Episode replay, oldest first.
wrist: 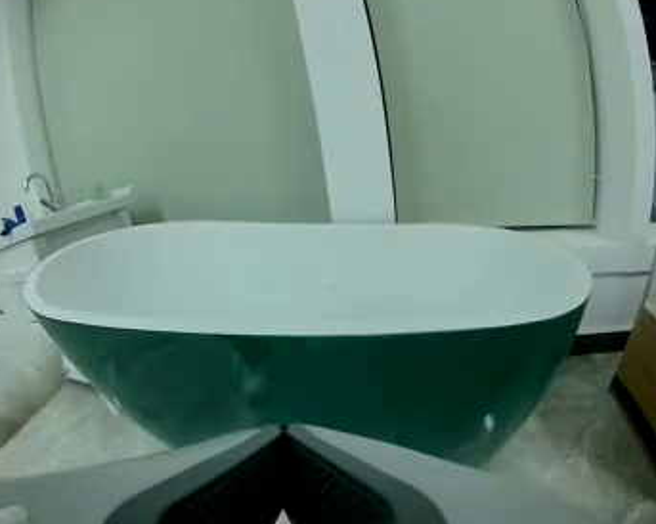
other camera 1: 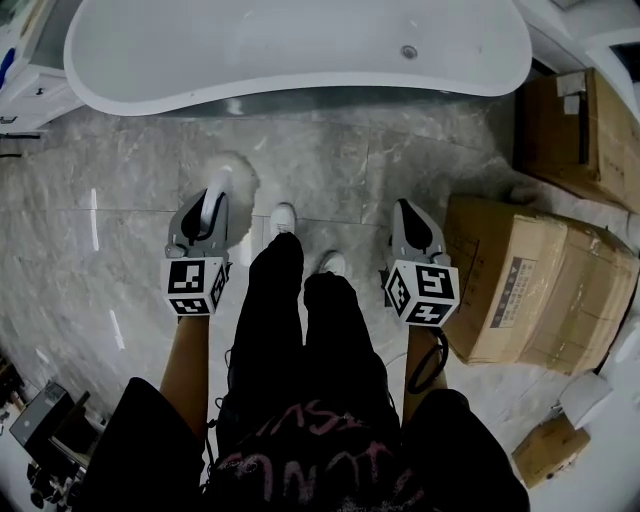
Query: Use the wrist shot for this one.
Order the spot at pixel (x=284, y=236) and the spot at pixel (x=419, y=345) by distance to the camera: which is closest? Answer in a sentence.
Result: The spot at pixel (x=419, y=345) is the nearer one.
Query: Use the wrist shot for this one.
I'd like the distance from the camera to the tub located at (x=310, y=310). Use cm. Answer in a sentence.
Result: The depth is 92.5 cm.
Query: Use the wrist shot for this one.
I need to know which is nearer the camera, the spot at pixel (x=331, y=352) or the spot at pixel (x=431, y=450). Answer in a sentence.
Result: The spot at pixel (x=331, y=352) is nearer the lens.
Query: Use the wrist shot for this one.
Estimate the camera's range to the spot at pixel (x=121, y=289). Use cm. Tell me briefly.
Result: Maybe 72.7 cm.
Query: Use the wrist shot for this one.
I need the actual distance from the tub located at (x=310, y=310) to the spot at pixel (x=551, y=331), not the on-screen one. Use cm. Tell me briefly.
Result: Estimated: 68.6 cm.
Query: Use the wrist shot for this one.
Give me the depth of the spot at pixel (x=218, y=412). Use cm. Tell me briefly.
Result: About 39.2 cm from the camera.
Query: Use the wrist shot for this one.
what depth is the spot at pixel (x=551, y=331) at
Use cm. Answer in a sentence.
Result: It's 35.0 cm away.
